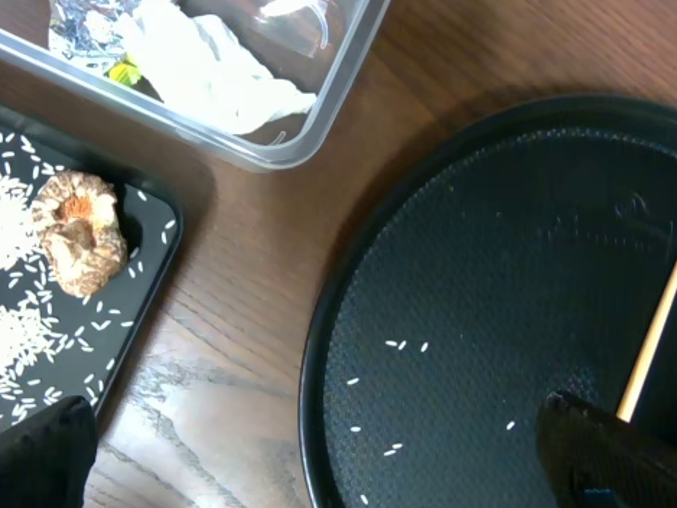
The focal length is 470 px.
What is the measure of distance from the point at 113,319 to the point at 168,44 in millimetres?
149

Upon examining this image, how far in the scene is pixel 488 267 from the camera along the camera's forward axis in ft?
0.950

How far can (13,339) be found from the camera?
0.245 metres

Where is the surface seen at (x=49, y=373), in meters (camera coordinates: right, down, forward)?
(-0.158, 0.065, 0.248)

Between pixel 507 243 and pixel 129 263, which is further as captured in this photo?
pixel 507 243

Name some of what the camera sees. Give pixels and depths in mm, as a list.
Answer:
- crumpled white tissue [207, 65]: 239 mm
- small brown biscuit [81, 231]: 237 mm

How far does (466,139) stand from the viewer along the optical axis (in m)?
0.284

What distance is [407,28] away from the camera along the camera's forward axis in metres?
0.286

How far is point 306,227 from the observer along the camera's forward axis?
27.6 cm

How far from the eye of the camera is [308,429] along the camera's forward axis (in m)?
0.268

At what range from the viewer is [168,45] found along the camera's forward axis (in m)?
0.230

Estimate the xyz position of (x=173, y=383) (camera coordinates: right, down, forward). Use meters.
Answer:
(-0.094, 0.073, 0.262)

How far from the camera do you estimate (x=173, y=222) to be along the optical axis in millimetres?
258

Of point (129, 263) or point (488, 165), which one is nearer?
point (129, 263)

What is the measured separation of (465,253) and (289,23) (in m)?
0.170

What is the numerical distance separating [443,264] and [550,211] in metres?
0.077

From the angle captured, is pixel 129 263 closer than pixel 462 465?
Yes

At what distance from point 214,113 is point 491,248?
18.0 cm
